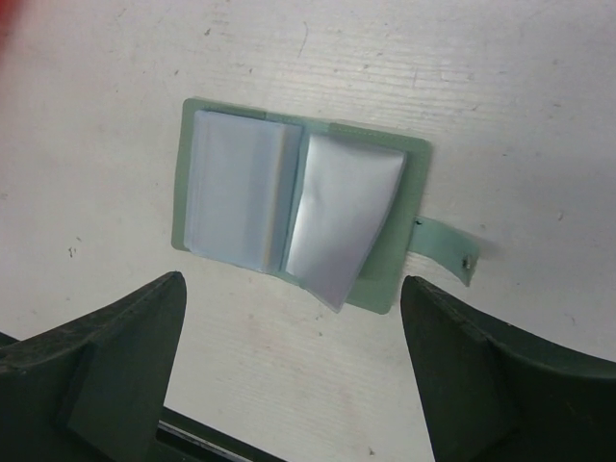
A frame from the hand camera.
From the surface at (309, 246), how far is the surface at (97, 131)? Reply in plain English.
roughly 18 centimeters

Along the viewing direction, how far away is the surface at (151, 338)? Reply in plain English.
Approximately 11 centimeters.

Depth of the surface at (97, 131) from the viewer? Reply in plain English.
Looks like 31 centimeters.

nearer the camera? the surface at (309, 246) or the surface at (116, 371)
Reply in plain English.
It's the surface at (116, 371).

Would the surface at (436, 96) be more than 10 centimeters from the camera in this shot?
yes

Can you tell how far the surface at (161, 160) is from the camera? Reply in plain English.
I'd say 29 centimeters.

Using depth, how far is the surface at (161, 160) from the surface at (116, 371)? Reply in plain English.
Roughly 22 centimeters.

